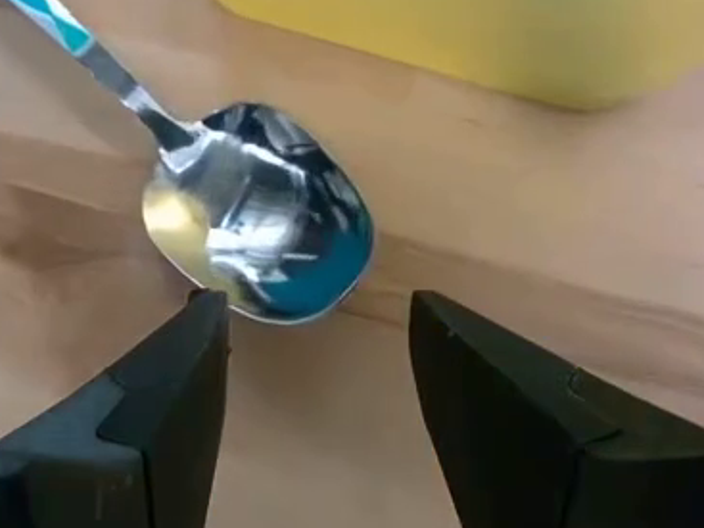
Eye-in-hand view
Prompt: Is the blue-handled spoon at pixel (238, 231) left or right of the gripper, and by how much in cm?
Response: 1.8 left

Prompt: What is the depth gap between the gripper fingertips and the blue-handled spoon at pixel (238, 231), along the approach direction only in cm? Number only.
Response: 2.7

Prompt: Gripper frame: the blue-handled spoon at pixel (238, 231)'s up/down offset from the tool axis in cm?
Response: 0.6 up

